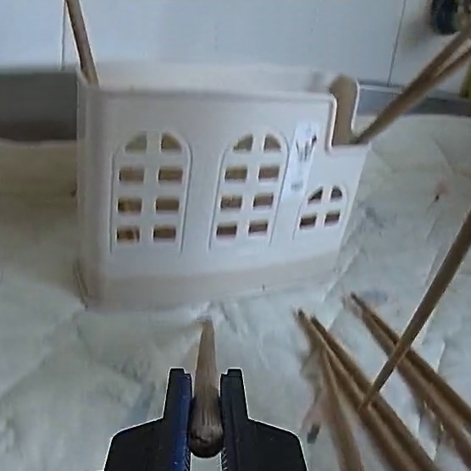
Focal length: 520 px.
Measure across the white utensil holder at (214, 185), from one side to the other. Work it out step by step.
True size ≈ 15.5 cm
Opposite edges: (222, 67), (222, 296)
Apparent size = 296 − 67 = 229 px
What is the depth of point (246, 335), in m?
0.32
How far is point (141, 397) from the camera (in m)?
0.27
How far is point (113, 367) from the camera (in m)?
0.29
